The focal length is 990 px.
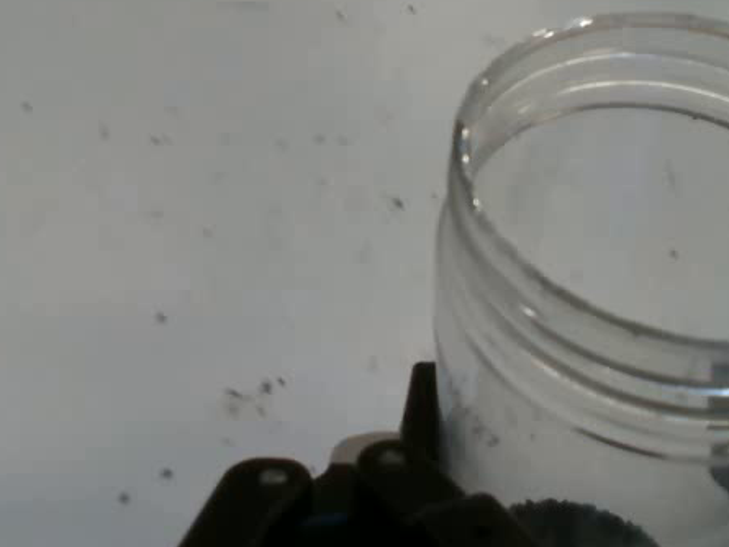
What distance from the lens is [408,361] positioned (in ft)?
1.222

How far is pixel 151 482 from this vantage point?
33.3cm

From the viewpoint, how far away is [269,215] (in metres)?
0.424

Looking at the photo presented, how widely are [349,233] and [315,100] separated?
0.094m

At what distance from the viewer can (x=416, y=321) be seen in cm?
38.6

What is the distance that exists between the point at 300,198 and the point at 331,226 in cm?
2.2

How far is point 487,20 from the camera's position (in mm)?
541

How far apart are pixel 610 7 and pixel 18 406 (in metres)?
0.387

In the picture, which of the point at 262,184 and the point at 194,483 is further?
the point at 262,184

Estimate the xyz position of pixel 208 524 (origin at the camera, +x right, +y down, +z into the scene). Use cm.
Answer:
(-2.0, 3.2, 12.8)

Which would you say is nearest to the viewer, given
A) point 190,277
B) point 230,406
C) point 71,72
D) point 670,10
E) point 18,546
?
point 18,546

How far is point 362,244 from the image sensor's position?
0.414 m

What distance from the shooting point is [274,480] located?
138 millimetres

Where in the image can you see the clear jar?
(662, 254)

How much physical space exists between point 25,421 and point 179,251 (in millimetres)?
94

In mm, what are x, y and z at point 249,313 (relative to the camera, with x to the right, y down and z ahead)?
(-44, 15, 385)

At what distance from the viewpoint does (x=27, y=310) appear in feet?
1.250

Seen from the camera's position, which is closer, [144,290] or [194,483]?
[194,483]
